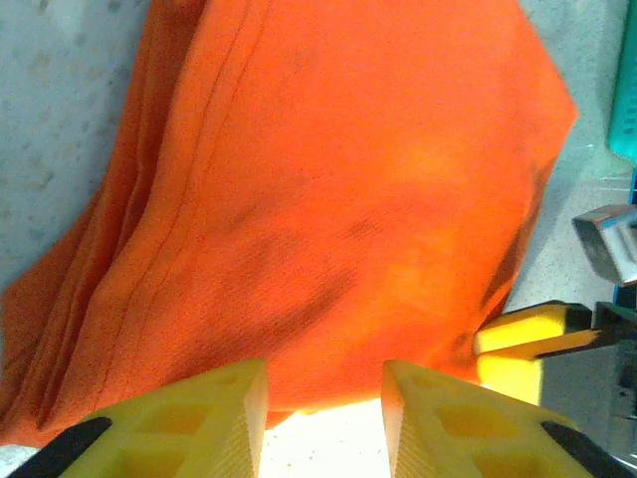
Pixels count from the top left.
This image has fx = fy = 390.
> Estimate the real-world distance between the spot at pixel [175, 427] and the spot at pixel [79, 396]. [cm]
Approximately 4.7 centimetres.
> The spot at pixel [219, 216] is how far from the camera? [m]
It's roughly 0.129 metres from the lens.
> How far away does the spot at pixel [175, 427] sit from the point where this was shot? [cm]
Roughly 7.2 centimetres from the viewpoint.
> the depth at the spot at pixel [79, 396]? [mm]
Around 101 millimetres.
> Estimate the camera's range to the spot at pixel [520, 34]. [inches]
It's roughly 9.1 inches from the lens.
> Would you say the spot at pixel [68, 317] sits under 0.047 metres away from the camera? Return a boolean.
false
